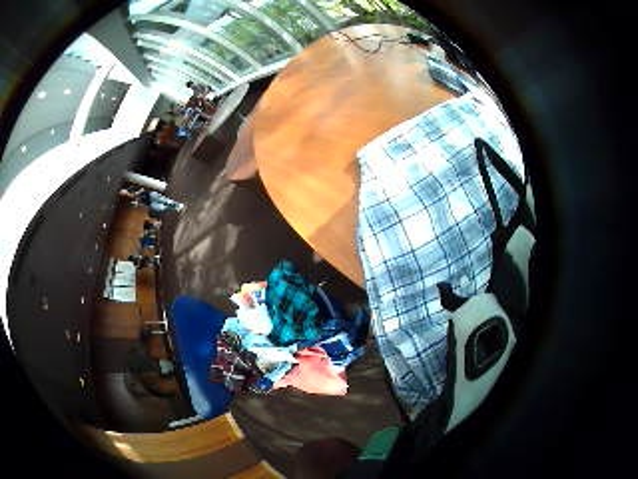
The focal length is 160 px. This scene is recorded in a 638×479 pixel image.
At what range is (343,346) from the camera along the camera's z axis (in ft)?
1.308

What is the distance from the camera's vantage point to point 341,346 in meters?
0.399
